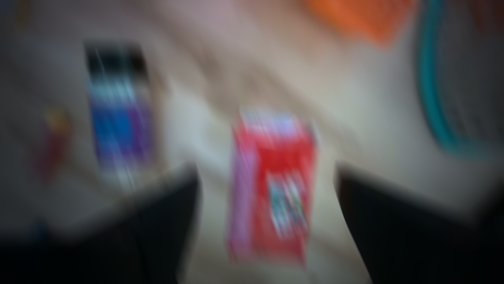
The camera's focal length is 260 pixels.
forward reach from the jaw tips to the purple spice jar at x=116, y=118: 9.5 centimetres
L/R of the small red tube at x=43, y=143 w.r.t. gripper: Left
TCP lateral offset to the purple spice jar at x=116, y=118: Left by 11.4 centimetres
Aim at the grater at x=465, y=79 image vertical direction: Up
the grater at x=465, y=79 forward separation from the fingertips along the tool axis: 10.5 centimetres
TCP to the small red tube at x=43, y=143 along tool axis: 12.3 centimetres
